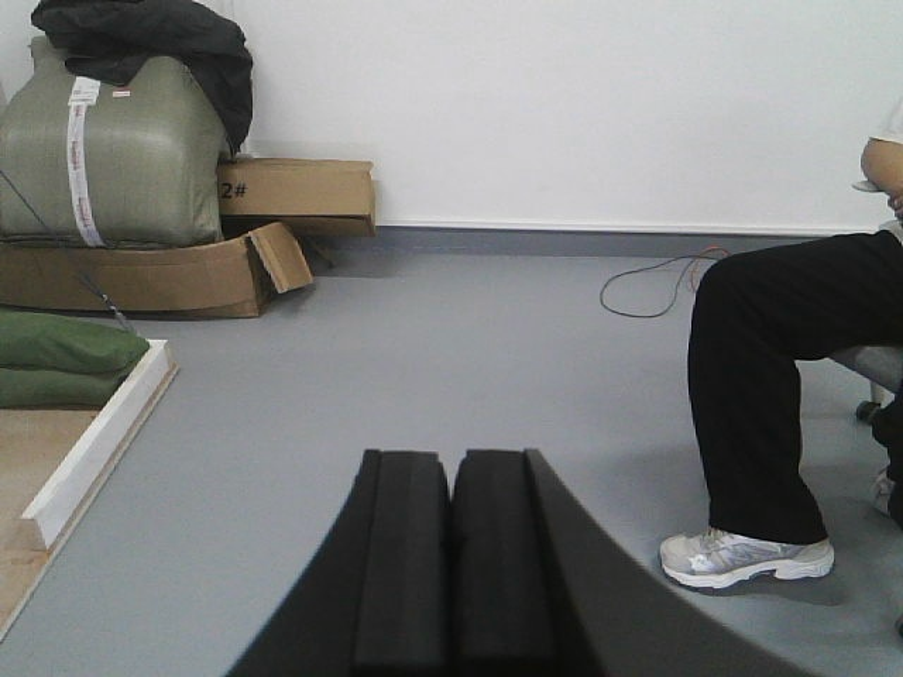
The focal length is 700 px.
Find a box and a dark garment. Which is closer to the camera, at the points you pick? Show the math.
Box: at (318, 196), depth ~ 221.2 cm
Dark garment: at (779, 306), depth ~ 116.3 cm
Comparison: 116.3 < 221.2
Closer to the camera: dark garment
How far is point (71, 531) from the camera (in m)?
1.33
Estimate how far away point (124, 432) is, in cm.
156.1
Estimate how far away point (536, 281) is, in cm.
239.8
